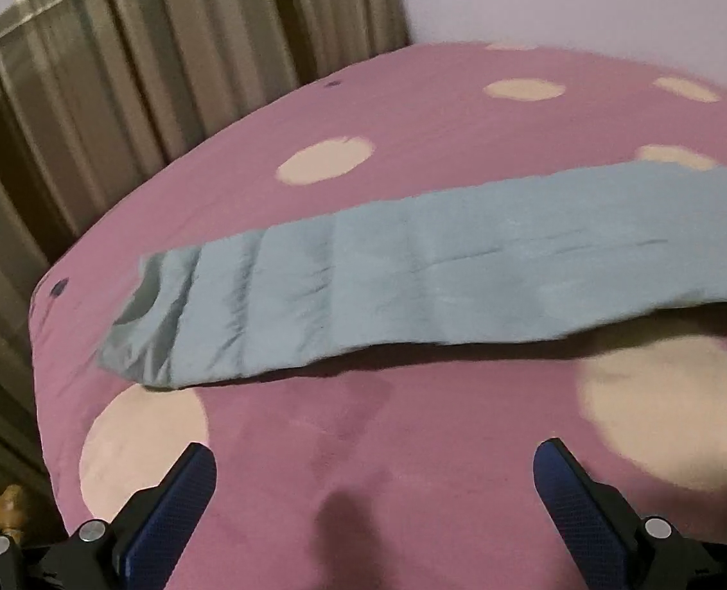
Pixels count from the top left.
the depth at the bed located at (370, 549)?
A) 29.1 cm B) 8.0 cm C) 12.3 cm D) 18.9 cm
C) 12.3 cm
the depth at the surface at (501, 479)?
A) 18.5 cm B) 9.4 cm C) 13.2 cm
C) 13.2 cm
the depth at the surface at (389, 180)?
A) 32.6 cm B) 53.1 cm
A) 32.6 cm
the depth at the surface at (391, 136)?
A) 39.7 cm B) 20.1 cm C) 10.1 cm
A) 39.7 cm
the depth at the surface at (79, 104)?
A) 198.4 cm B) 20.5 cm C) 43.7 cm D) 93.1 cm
C) 43.7 cm
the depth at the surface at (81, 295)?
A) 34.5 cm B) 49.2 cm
A) 34.5 cm
